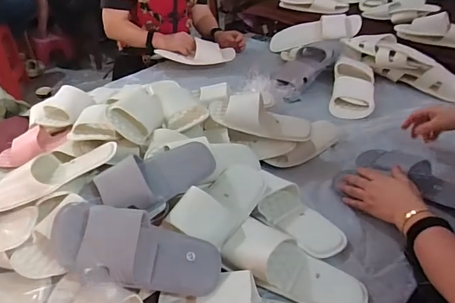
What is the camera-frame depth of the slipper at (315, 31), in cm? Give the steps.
Edges: (270, 41), (361, 22)
True size across the line of sight ≈ 31.5 cm
Apparent size = √((361 − 270)² + (41 − 22)²) = 93 px
Focal length ≈ 390 px
Distance = focal length × true size / apparent size = 390 × 31.5 / 93 = 132.1 cm
